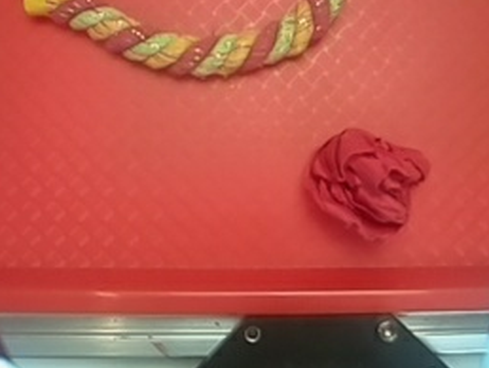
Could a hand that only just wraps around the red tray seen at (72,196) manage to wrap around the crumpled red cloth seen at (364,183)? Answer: yes
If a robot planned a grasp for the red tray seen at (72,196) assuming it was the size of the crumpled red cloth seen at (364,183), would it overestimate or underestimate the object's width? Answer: underestimate
